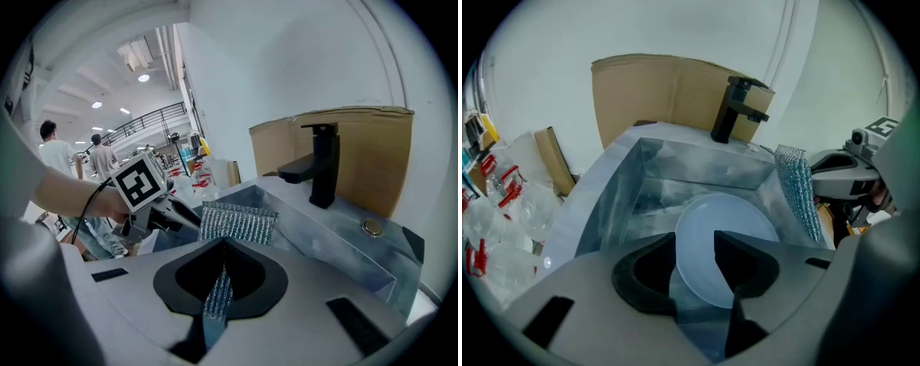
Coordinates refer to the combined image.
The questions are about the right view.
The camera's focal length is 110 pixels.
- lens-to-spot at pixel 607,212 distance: 4.8 inches
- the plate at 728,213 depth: 10.5 inches
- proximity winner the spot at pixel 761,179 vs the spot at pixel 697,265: the spot at pixel 697,265
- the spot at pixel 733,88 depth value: 7.3 inches
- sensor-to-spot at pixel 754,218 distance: 10.2 inches
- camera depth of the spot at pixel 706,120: 12.6 inches
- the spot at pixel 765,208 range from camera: 12.7 inches
